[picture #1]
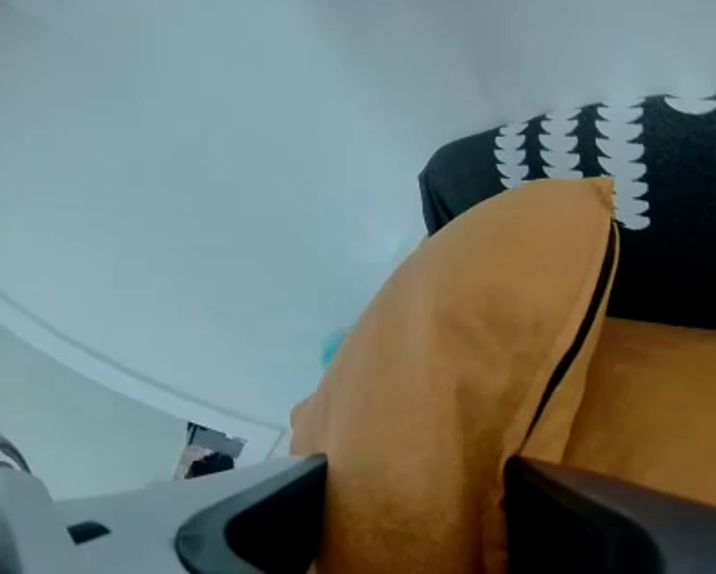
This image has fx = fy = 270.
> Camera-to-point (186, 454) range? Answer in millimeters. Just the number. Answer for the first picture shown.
1035
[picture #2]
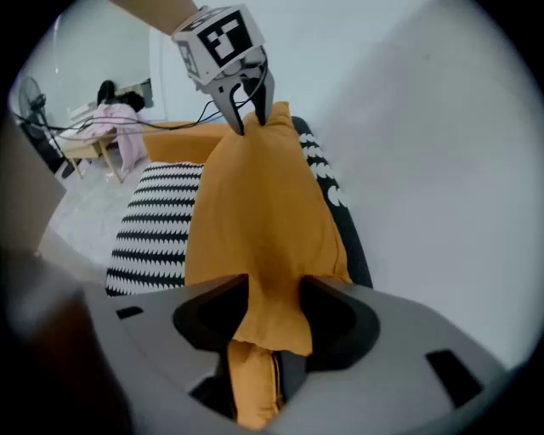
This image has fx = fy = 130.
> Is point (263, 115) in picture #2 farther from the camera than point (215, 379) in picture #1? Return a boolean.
False
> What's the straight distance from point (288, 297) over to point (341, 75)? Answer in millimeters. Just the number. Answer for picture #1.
718
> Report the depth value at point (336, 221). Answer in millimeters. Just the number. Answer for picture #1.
983
